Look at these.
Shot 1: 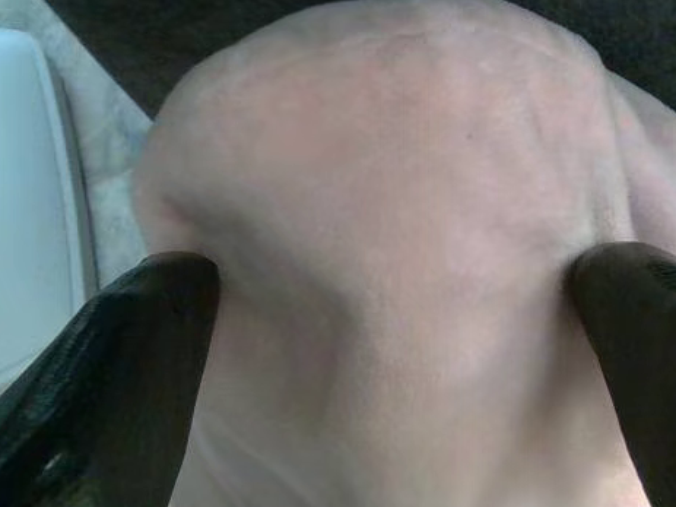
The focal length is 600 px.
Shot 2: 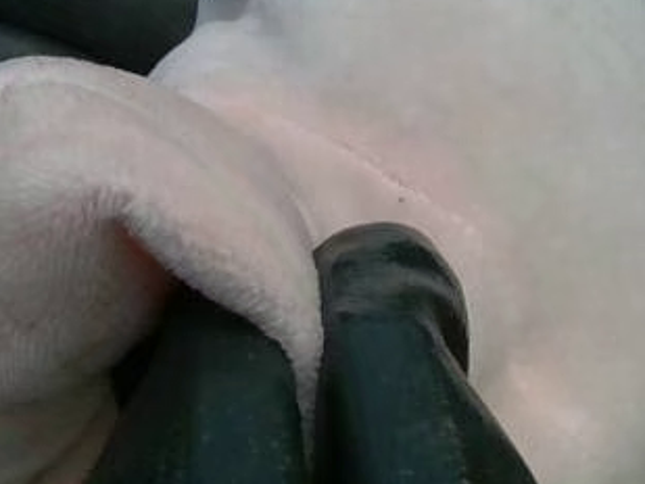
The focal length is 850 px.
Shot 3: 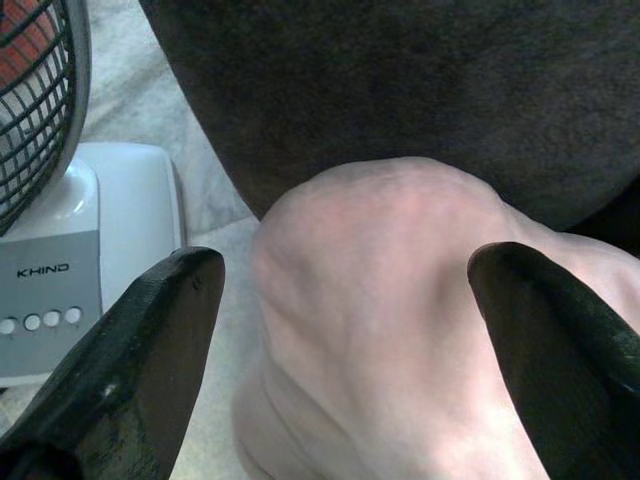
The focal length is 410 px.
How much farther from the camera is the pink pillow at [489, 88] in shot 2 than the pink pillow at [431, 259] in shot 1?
5.9 centimetres.
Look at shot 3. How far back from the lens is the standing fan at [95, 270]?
Approx. 34.4 centimetres.
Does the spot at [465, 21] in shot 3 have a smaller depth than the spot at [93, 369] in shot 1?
Nope.
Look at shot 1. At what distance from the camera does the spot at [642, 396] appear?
Approx. 7.9 centimetres.
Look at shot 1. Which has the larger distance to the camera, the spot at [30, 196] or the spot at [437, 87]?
The spot at [30, 196].
